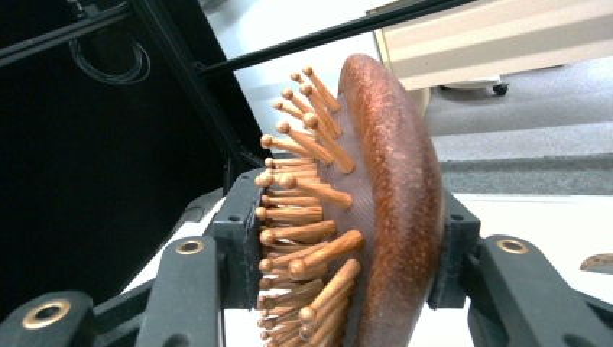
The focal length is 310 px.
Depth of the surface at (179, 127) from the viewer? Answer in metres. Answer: ~1.415 metres
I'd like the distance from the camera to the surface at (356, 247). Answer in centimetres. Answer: ~8.2 centimetres
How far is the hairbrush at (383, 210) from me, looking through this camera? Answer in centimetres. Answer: ~6.8 centimetres
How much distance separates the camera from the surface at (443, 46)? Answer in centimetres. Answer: ~114.2 centimetres
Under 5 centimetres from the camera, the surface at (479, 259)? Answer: No
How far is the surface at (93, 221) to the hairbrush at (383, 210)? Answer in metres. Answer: ~1.357 metres
